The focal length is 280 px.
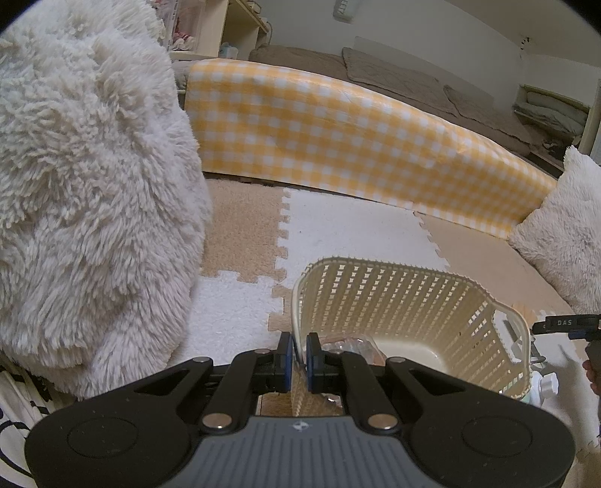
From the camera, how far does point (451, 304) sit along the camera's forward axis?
0.257 m

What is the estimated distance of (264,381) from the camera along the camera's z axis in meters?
0.097

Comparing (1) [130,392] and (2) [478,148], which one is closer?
(1) [130,392]

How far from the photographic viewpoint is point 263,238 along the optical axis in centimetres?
40.1

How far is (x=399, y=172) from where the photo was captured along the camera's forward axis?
20.42 inches

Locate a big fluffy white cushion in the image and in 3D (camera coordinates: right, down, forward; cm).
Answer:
(83, 195), at (-11.5, -4.2, 11.2)

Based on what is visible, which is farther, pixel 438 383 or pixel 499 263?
pixel 499 263

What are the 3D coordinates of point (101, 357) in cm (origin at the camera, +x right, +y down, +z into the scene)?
(-13.3, 5.7, 14.9)

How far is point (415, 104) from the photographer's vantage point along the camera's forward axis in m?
1.272

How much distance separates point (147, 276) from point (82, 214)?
0.070 m

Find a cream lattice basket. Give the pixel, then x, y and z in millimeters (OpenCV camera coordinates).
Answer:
(409,297), at (108, 23, 257)

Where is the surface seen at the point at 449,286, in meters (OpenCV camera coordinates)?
(0.148, 0.013, 0.247)

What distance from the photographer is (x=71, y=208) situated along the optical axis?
10.7 centimetres

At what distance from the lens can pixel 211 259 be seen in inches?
13.47

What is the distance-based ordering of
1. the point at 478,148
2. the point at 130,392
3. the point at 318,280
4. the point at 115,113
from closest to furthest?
1. the point at 130,392
2. the point at 115,113
3. the point at 318,280
4. the point at 478,148

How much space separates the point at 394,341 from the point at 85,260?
0.288 m

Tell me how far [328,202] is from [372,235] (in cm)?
11.8

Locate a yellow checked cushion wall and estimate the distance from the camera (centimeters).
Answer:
(349,139), 47.7 centimeters

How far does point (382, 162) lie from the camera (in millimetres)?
506

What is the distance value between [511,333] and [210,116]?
0.634 m
